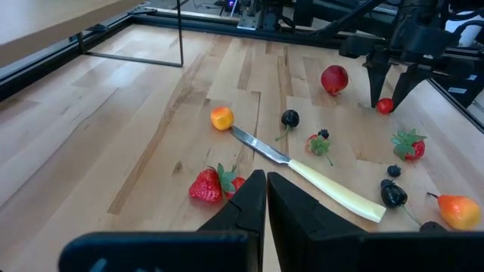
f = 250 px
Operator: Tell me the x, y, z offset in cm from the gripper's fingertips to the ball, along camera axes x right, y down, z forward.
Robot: 22.3, -7.2, 29.3
